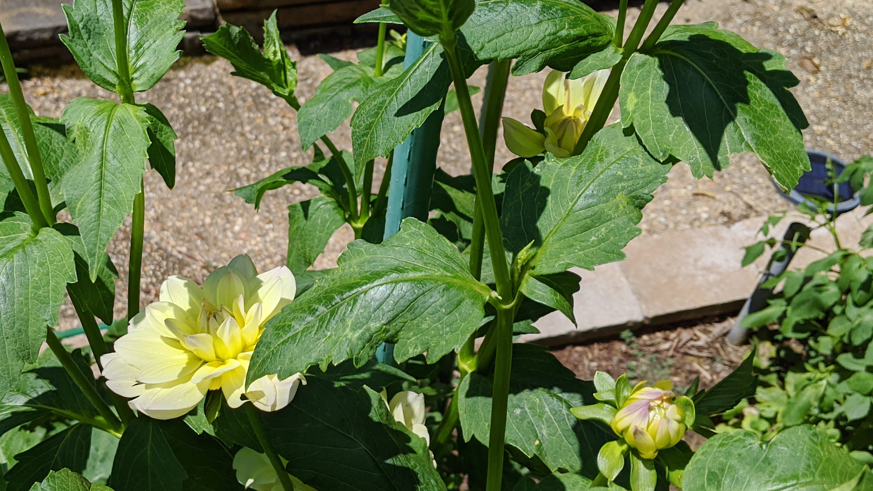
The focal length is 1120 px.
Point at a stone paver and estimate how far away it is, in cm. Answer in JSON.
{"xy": [593, 309], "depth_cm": 157.1}
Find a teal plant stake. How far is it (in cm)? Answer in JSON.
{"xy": [410, 172], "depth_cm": 81.0}
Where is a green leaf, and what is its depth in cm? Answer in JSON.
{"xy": [377, 306], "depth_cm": 61.7}
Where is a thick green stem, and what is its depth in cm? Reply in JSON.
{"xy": [489, 150], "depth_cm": 72.2}
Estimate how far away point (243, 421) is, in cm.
67.3
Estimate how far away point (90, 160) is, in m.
0.68
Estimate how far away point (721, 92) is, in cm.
63.6
